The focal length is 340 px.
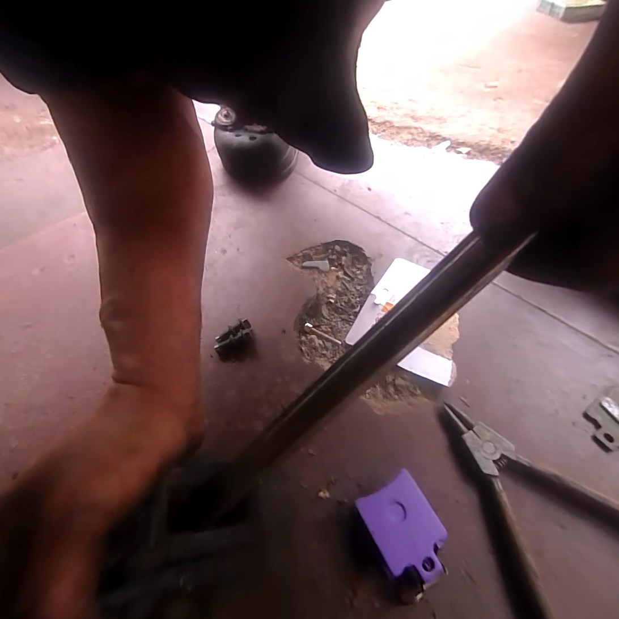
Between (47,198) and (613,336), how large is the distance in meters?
0.612

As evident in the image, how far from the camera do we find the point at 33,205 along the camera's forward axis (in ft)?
1.362

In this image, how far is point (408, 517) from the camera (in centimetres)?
19.5

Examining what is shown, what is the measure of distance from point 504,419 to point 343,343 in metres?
0.133

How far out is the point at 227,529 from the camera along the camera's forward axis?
0.162m

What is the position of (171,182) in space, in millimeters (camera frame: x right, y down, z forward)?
(-85, -79, 212)

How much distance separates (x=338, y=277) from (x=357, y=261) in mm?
27

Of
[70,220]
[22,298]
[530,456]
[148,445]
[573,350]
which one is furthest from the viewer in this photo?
[70,220]

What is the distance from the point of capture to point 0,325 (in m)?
0.312

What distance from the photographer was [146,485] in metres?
0.147

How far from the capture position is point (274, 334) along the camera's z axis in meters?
0.296

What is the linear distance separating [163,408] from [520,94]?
901 millimetres

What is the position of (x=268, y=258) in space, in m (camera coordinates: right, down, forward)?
(-0.042, -0.052, 0.351)

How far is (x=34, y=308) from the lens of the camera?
31.9 centimetres

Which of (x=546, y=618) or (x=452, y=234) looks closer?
(x=546, y=618)

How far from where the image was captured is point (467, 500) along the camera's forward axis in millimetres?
218

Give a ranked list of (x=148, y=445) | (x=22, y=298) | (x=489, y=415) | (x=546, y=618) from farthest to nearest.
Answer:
(x=22, y=298) > (x=489, y=415) > (x=546, y=618) > (x=148, y=445)

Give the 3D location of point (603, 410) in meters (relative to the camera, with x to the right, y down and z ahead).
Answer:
(0.211, 0.072, 0.245)

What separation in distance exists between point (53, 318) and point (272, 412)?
0.225m

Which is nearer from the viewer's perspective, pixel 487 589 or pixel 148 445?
pixel 148 445

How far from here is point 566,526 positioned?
0.674ft

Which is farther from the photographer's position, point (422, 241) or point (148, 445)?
point (422, 241)

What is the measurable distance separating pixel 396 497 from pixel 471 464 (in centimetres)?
6.1
